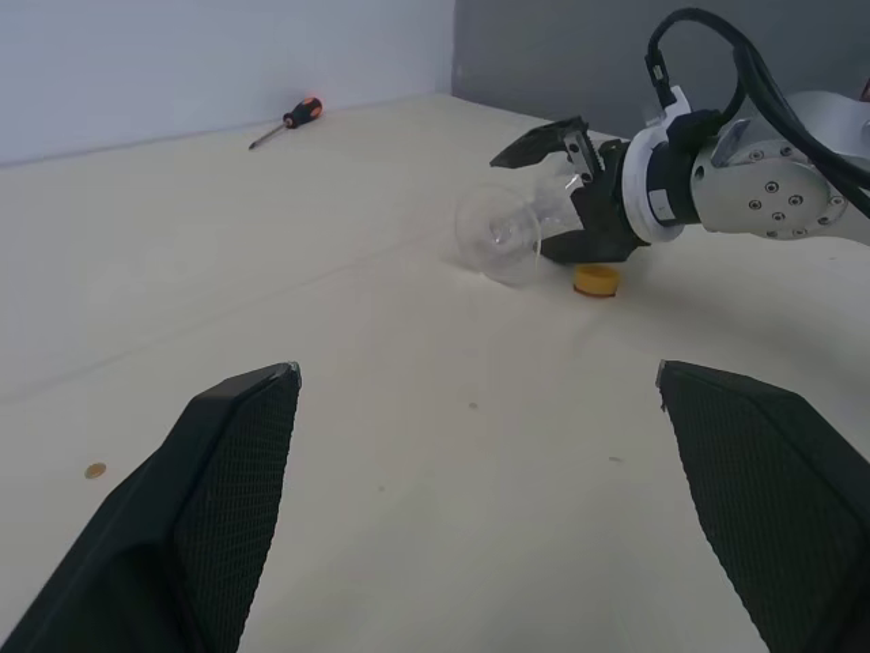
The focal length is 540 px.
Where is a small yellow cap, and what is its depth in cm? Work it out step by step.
Location: (594, 282)
Endpoints: (572, 281), (619, 281)
Apparent size = 619 - 572 = 47 px
True size ≈ 3.0 cm
Depth = focal length · true size / apparent size = 540 · 3.0 / 47 = 34.5 cm
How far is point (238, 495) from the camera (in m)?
0.07
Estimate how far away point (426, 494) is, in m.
0.22
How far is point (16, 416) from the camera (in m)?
0.26
